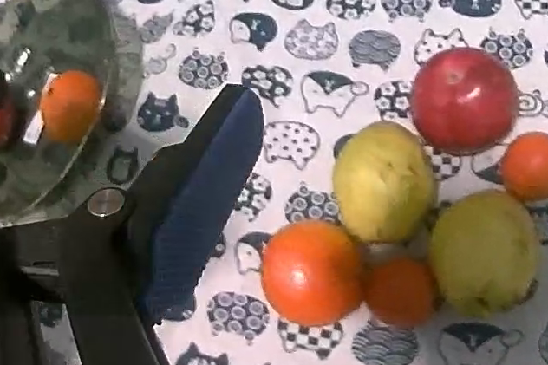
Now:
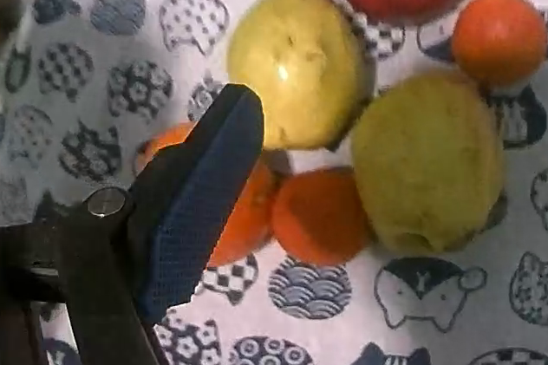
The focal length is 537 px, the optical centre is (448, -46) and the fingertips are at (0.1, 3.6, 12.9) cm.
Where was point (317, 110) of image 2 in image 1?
[406, 216]
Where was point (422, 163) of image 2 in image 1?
[482, 250]
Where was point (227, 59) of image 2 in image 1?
[332, 176]
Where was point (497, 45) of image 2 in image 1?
[535, 171]
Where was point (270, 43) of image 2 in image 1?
[375, 166]
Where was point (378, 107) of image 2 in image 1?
[448, 213]
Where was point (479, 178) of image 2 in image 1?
[526, 260]
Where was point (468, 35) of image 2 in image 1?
[513, 163]
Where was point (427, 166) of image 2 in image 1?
[486, 252]
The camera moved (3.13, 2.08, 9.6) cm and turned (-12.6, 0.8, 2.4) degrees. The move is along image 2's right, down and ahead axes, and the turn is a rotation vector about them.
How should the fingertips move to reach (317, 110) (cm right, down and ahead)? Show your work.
Match in image 1: (406, 216)
Lens distortion: noticeable, but triangulation still works here
Corrected for the turn = (406, 216) rotated by (12.6, -0.8, -2.4) degrees = (410, 84)
Disparity in x = 410 - 317 = 93 px
Pixels from centre = 410 - 448 = -38 px
Depth = (focal length * move right - pixels from centre * move ahead) / disparity = (537 * 3.13 - (-38) * 9.6) / 93 = (1680.81 - (-364.8)) / 93 = 2045.61 / 93 = 22.0 cm
Right of the camera ~ -5.6 cm
Down from the camera ~ 6.7 cm
From the fingertips = (right, down, depth) - fingertips = (-5.6, 6.7, 22.0) - (0.1, 3.6, 12.9) = (-5.7, 3.1, 9.1) cm
Between the fingers? no
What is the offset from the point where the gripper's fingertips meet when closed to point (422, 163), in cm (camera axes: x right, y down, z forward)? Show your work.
Match in image 1: (482, 250)
Lens distortion: too large to triangulate
Depth by eye ~ 18.4 cm
Right of the camera ~ -0.9 cm
Down from the camera ~ 7.6 cm
From the fingertips = (right, down, depth) - fingertips = (-0.9, 7.6, 18.4) - (0.1, 3.6, 12.9) = (-1.0, 4.0, 5.5) cm
Between the fingers? no
